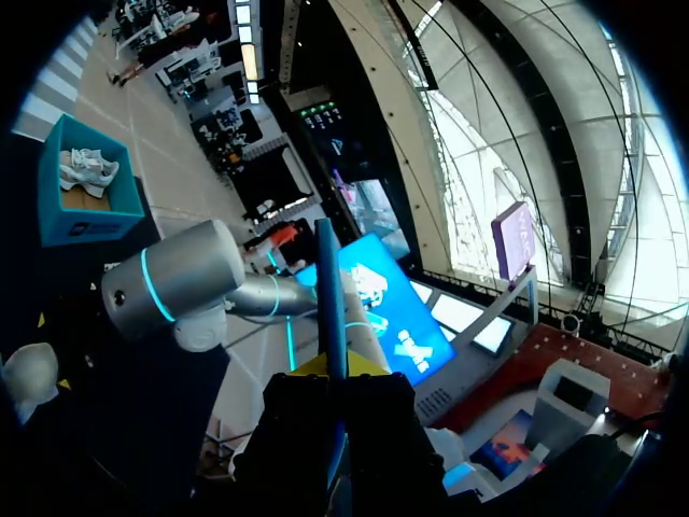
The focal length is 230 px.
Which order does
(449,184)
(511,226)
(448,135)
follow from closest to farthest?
1. (511,226)
2. (448,135)
3. (449,184)

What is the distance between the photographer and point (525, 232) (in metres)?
1.77

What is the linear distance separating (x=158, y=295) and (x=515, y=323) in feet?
11.25

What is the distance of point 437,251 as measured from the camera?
6.37 meters

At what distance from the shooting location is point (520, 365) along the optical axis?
178.4cm

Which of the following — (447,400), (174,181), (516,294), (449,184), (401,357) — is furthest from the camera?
(449,184)

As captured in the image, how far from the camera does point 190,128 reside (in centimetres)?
428.9

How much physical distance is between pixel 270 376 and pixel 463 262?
17.798 feet

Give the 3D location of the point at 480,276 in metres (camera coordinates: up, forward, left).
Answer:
(-0.310, 4.955, -3.455)

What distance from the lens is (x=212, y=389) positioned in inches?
25.01

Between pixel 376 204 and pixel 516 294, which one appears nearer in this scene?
pixel 516 294

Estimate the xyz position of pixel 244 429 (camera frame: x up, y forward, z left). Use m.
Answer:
(-1.544, 1.570, 0.912)

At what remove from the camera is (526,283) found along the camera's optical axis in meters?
1.94

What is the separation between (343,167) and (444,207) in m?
3.15

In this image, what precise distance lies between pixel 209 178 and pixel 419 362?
599.0 centimetres

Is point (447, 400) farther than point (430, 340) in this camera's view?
Yes

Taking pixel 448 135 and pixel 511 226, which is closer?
pixel 511 226

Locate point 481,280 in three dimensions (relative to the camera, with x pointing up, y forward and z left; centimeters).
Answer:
(-40.6, 479.3, -338.0)

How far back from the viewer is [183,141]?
3.61 m

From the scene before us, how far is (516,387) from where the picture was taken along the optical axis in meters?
1.59

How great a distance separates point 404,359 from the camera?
1321 mm

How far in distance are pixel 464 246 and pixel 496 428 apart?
4.98m

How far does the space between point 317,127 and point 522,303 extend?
6.84 metres
